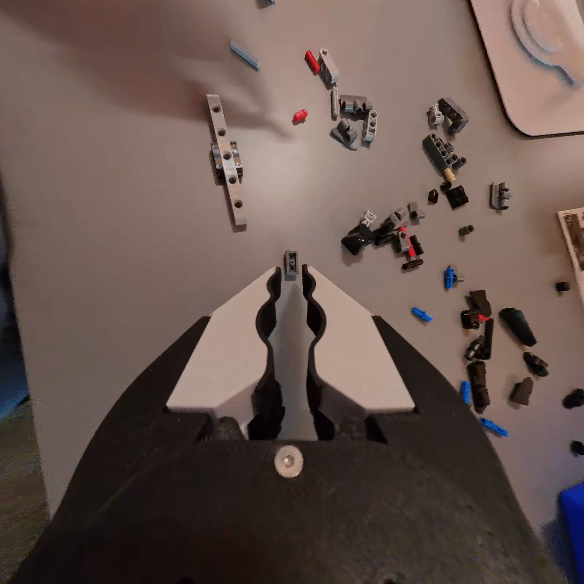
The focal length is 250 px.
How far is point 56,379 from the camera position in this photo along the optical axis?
0.12 metres

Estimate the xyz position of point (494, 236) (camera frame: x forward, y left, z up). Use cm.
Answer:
(21.5, -17.8, 4.9)

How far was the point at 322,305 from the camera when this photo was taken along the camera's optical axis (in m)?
0.10

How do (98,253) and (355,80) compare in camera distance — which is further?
(355,80)

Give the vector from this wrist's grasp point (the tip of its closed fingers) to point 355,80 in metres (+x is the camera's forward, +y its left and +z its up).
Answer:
(0.045, -0.050, 0.155)

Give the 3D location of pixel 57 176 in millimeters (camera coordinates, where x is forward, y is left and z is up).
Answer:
(136, 131, 64)

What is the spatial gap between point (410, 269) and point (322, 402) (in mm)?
151

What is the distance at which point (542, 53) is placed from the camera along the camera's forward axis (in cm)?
25.0

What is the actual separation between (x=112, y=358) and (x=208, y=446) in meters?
0.11

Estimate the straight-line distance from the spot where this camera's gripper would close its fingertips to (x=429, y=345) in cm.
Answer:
12.2

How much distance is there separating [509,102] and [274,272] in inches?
11.83

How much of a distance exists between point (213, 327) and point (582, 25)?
518 millimetres

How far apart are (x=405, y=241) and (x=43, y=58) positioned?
0.25 m

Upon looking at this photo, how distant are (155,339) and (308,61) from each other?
22.7 centimetres

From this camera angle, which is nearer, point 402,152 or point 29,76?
point 29,76

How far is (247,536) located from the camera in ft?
0.13

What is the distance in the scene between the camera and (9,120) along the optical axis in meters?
0.13

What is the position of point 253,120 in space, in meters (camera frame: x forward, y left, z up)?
(0.171, 0.027, 0.119)

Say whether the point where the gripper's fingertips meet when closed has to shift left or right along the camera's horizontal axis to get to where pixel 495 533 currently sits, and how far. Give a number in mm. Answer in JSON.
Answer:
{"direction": "right", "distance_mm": 33}

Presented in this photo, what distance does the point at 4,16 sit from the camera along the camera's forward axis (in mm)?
139

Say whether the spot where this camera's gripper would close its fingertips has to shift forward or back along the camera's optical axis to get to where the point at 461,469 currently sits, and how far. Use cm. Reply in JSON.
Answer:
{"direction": "back", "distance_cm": 10.0}

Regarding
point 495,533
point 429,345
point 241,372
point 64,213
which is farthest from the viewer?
point 429,345

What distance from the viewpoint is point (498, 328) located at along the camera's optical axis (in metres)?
0.20

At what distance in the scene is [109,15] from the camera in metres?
0.15

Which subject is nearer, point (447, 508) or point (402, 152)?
point (447, 508)

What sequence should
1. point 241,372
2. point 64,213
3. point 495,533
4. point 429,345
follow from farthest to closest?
point 429,345
point 64,213
point 241,372
point 495,533

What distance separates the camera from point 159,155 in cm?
15.2
